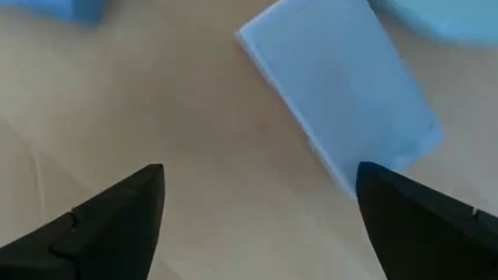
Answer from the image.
- fingertips to the pale flat block at 338,73: 0.020 m to the right, 0.030 m up, 0.007 m forward
